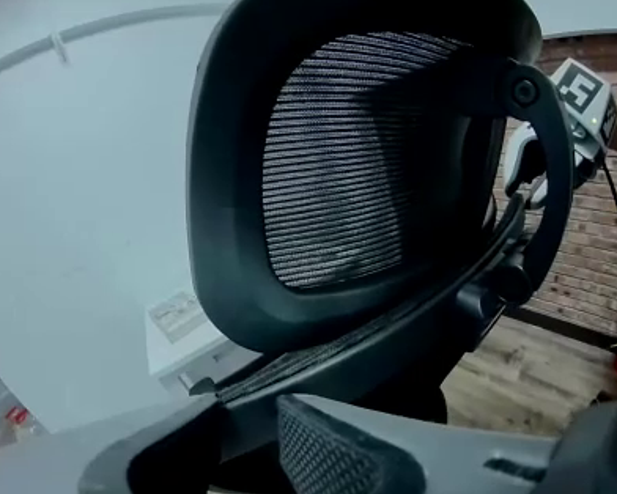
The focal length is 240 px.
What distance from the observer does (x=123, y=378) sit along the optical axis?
873mm

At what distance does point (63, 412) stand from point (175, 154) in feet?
5.022

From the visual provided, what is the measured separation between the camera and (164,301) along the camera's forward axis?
2.717 feet

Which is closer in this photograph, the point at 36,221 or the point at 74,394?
the point at 36,221

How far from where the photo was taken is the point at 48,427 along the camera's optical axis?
22.30 inches

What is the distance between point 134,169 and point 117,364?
990 mm

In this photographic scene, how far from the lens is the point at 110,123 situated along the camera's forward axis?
31.01 inches

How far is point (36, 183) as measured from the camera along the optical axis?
600 mm

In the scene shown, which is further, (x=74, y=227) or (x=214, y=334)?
(x=74, y=227)

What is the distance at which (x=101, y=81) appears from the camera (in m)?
0.728

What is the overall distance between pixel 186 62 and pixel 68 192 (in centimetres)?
86.8

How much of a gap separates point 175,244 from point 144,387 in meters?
0.829

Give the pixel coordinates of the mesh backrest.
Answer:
[372, 162]

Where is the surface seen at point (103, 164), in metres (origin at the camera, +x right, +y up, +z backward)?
(-0.871, 0.405, -0.787)

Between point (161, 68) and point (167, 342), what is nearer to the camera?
point (167, 342)

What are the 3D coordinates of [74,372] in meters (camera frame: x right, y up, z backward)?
(-1.135, -0.608, -0.710)

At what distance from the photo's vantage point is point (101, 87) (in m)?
0.733

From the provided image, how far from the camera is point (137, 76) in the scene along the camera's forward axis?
0.831 metres
